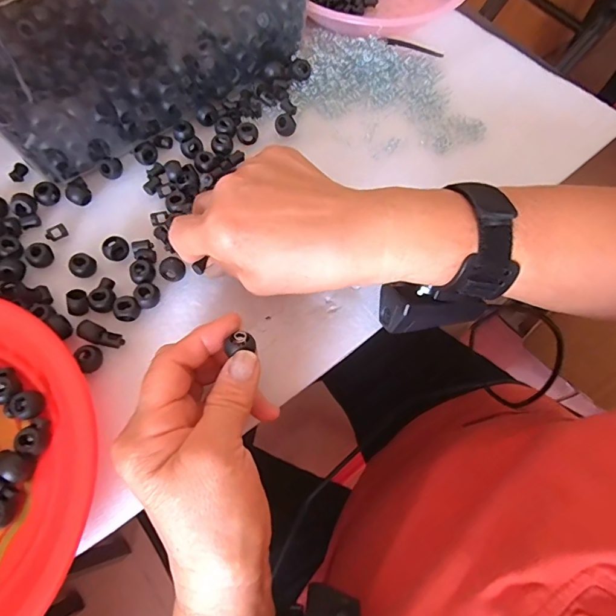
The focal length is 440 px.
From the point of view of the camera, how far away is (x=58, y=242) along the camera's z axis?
0.323 m

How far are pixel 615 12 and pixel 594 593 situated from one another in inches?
32.55

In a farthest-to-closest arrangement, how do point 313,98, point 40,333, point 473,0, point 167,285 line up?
point 473,0 → point 313,98 → point 167,285 → point 40,333

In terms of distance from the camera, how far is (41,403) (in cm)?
27.1

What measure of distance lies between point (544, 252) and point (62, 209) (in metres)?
0.335

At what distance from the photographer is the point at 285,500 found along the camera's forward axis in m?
0.455

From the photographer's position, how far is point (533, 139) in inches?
17.24

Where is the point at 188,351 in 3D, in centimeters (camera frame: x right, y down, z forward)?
(-6.5, 2.3, 23.6)

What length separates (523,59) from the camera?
409 millimetres

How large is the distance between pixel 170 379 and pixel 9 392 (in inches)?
4.90

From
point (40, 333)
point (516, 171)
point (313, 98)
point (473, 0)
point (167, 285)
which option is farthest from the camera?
point (473, 0)

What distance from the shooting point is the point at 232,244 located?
229 mm

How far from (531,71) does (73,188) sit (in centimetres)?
41.3

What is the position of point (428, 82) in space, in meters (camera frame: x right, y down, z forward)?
(0.109, -0.204, 0.394)

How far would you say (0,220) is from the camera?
1.038ft

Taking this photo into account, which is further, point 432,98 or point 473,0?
point 473,0

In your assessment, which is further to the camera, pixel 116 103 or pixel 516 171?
pixel 516 171

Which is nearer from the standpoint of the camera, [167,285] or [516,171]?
[167,285]

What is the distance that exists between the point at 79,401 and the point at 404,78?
36.7 centimetres

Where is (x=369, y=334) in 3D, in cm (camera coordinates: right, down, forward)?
(4.4, 1.9, 30.7)

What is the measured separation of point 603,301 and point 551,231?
64 millimetres

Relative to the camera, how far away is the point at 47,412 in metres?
0.271

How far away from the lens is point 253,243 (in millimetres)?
230
